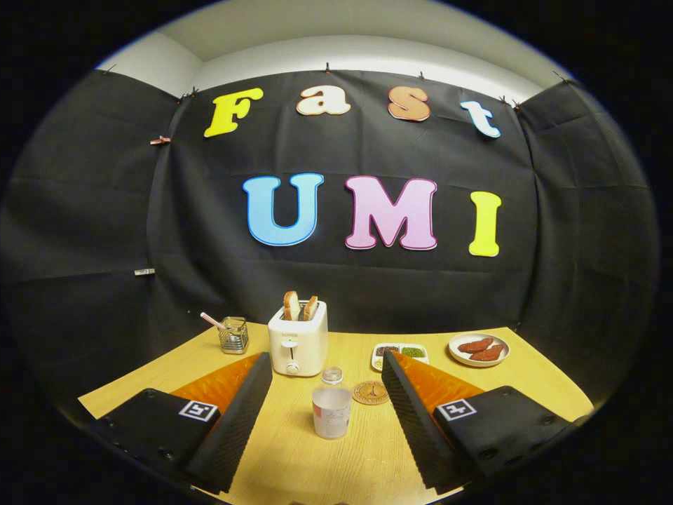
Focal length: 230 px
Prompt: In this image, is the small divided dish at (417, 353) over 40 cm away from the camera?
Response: yep

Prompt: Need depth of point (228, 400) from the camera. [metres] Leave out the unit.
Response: 0.076

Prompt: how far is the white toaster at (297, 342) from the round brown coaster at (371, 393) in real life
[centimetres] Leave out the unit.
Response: 20.6

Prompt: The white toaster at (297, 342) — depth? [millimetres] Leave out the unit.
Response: 452

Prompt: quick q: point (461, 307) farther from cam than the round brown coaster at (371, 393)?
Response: yep

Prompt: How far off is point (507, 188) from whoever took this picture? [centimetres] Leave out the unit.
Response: 81.5

